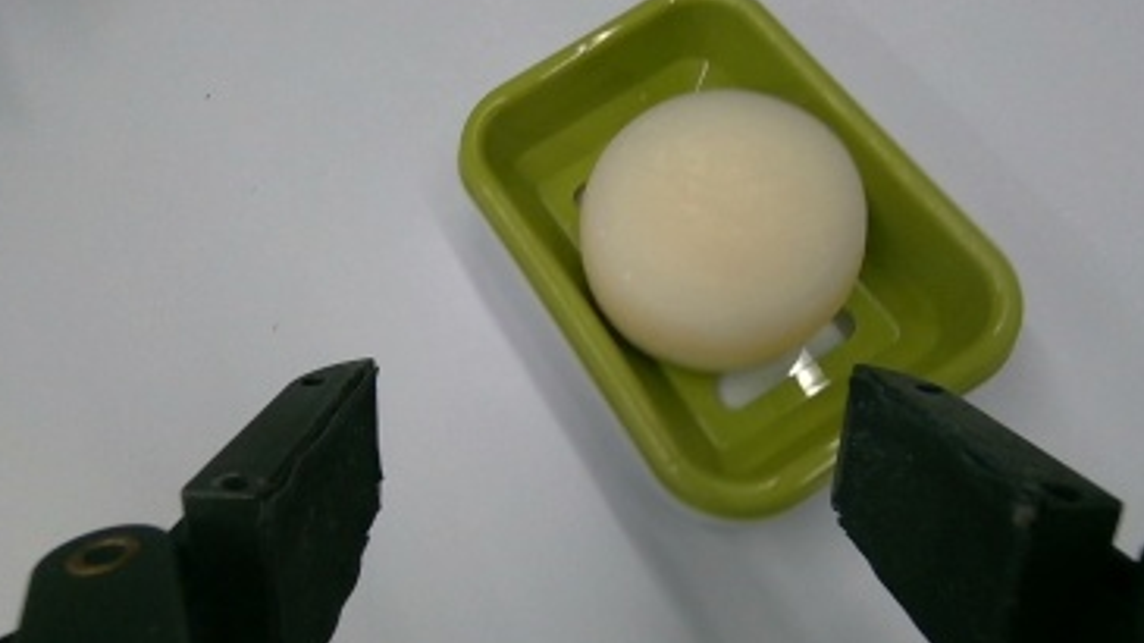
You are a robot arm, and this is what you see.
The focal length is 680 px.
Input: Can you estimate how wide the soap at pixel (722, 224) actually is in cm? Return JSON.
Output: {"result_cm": 6.9}
